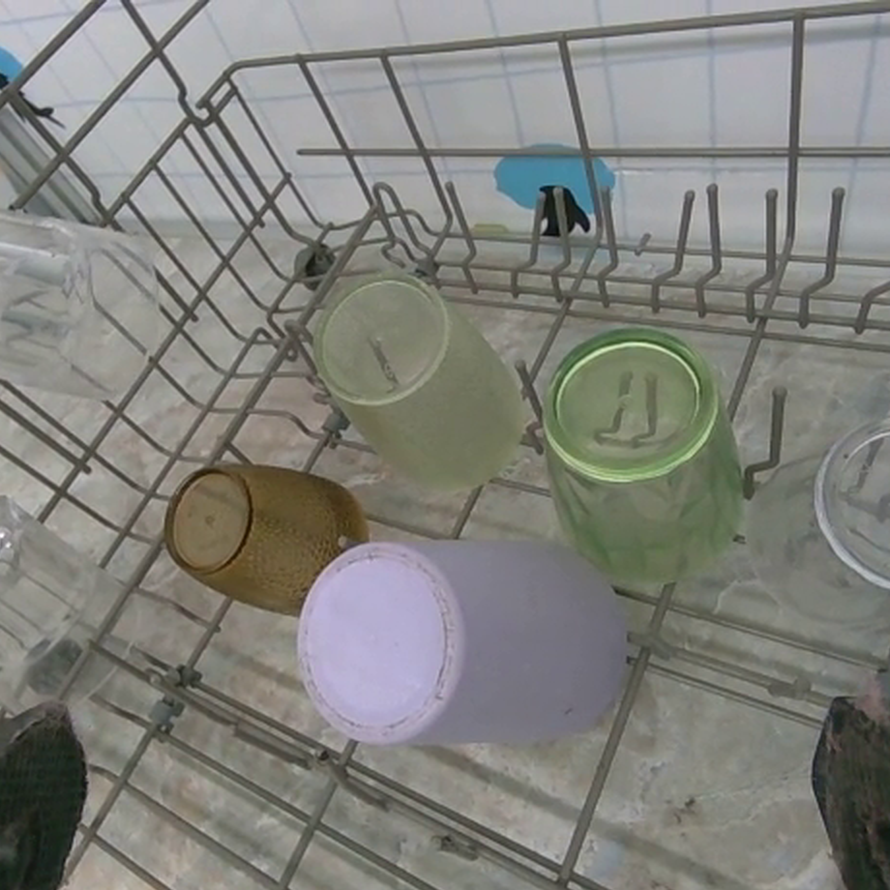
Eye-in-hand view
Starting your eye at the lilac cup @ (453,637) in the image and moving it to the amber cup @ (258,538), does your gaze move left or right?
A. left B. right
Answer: A.
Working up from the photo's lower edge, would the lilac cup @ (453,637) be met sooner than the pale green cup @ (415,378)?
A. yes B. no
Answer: A.
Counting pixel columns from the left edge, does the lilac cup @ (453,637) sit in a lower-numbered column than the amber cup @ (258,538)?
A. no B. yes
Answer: A.
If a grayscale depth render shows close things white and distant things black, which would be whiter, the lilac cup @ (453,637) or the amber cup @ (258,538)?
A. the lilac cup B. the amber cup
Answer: A.
